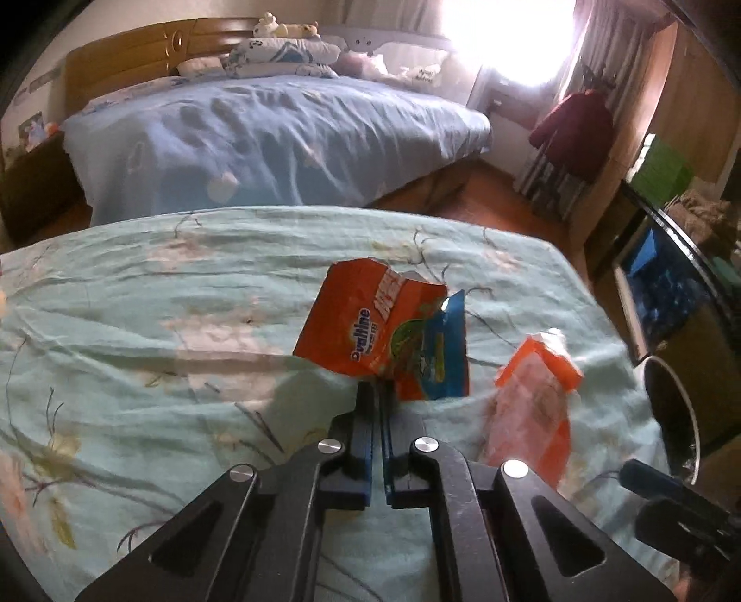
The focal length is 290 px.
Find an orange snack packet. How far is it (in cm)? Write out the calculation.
Location: (366, 318)
Opposite edges: (348, 375), (392, 269)
Span in pixels = √((392 − 348)² + (375 − 269)²) = 115 px
Actual span ≈ 4.1 cm
Depth = focal length × actual span / span in pixels = 290 × 4.1 / 115 = 10.3 cm
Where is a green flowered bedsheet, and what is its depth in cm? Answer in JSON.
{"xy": [150, 371], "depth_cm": 9.7}
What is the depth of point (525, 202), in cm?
188.1
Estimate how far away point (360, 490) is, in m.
0.063
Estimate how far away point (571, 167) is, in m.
1.440
